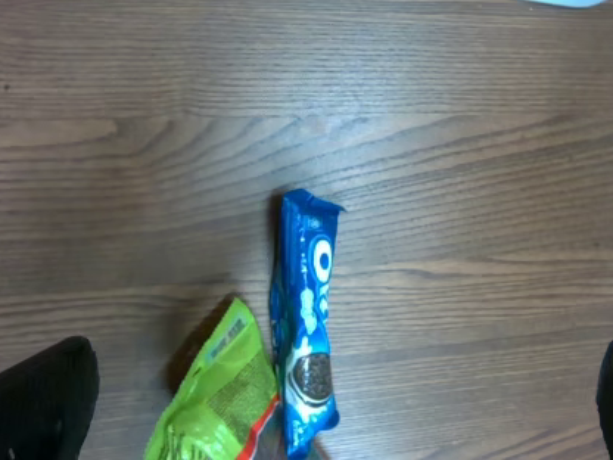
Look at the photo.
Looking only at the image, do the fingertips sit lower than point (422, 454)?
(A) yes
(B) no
B
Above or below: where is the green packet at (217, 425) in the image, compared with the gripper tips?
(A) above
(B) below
B
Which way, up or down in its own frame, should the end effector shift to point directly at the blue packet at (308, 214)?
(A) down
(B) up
A
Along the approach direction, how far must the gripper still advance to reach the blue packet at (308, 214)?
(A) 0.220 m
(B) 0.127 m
A
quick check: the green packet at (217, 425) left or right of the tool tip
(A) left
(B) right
A
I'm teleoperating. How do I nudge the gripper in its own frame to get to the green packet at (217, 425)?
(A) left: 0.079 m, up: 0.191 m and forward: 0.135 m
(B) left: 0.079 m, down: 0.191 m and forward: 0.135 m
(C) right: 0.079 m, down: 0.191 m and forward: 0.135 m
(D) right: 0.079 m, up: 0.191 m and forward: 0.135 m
B
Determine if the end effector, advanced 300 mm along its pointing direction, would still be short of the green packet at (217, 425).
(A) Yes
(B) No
B
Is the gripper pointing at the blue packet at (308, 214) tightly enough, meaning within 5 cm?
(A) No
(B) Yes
A
